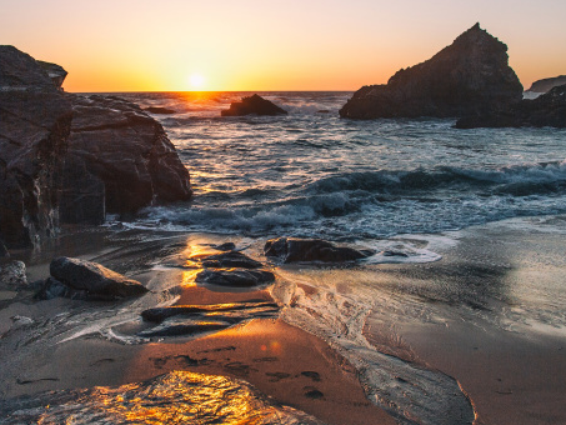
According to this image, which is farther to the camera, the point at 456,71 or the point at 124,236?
the point at 456,71

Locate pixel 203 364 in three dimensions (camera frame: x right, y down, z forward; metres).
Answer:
(-0.42, 0.78, 2.83)

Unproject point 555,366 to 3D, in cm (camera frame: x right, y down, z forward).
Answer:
(141, 81, 309)

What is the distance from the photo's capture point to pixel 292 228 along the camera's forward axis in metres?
7.72

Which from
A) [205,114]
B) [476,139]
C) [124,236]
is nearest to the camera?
[124,236]

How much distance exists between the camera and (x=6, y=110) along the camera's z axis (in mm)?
6431

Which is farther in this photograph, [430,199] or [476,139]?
[476,139]

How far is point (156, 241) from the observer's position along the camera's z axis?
259 inches

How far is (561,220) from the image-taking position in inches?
323

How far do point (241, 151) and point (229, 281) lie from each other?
43.2 ft

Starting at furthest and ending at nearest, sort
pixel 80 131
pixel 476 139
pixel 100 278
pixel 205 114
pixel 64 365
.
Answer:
pixel 205 114, pixel 476 139, pixel 80 131, pixel 100 278, pixel 64 365

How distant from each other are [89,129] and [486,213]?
636 cm

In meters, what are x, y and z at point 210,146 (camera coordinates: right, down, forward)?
(-2.54, -2.23, 18.74)

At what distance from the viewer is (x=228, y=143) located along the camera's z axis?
65.6 ft

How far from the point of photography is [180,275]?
4.76m

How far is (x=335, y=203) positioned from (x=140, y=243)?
3560mm

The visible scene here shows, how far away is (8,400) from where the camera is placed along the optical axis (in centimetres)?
187

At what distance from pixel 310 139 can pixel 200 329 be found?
18.5 m

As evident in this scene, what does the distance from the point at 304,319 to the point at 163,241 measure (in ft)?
10.8

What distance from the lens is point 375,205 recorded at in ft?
30.3

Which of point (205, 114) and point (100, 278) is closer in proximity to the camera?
point (100, 278)

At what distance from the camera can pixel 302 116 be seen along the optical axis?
1646 inches

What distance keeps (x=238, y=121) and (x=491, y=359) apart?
1226 inches
